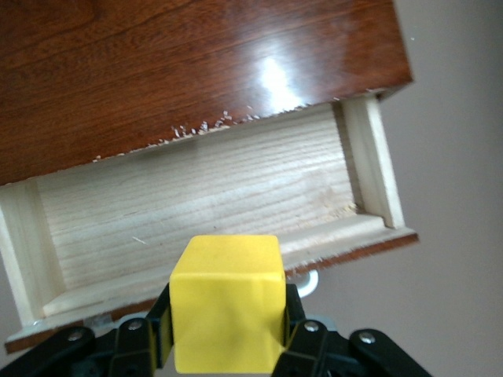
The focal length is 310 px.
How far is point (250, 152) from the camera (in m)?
0.30
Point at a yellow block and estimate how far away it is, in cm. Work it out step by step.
Location: (228, 302)
Opposite edges: (170, 304), (285, 304)
Apparent size = 285 - 170 = 115 px
Actual size ≈ 4.9 cm
Depth = focal length · actual size / apparent size = 310 · 4.9 / 115 = 13.2 cm
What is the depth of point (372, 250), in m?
0.26
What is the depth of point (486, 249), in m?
0.45
